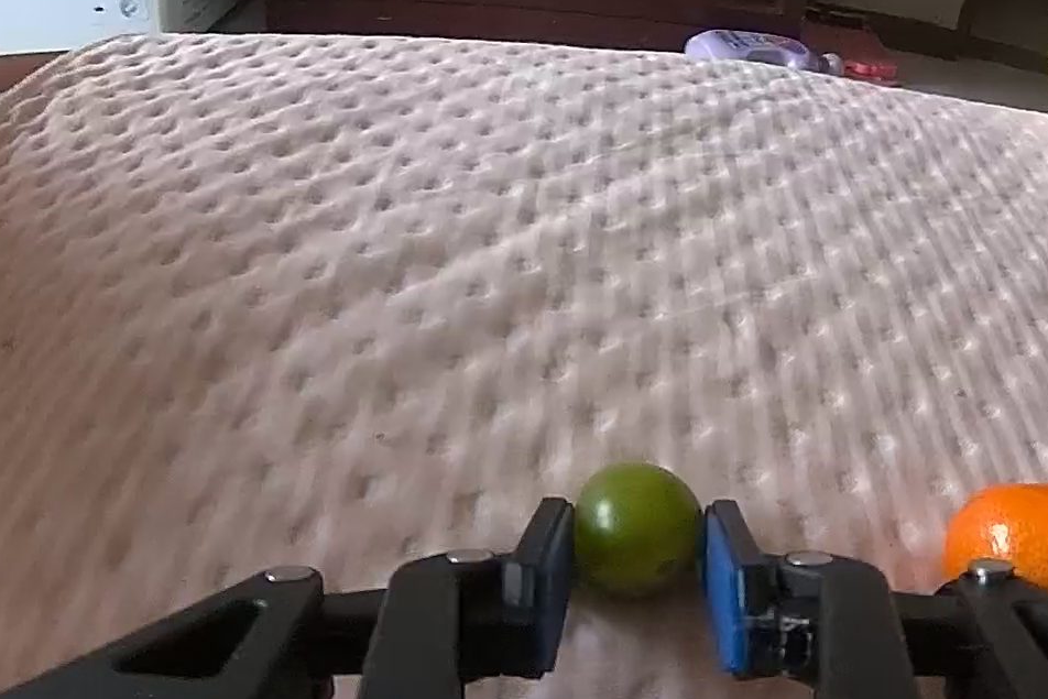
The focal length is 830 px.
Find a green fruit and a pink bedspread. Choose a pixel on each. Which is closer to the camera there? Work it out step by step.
Green fruit: pixel (635, 545), depth ≈ 14.7 cm
Pink bedspread: pixel (531, 253), depth ≈ 25.8 cm
Comparison: 14.7 < 25.8
Answer: green fruit
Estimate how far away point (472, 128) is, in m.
0.32
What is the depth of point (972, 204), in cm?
32.9
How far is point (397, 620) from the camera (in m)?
0.09
